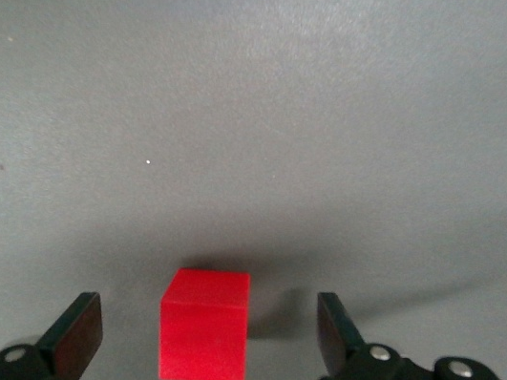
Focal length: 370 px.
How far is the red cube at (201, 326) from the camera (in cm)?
14.3
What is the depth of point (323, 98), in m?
0.17
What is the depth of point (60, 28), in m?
0.17
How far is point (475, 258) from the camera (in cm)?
16.9
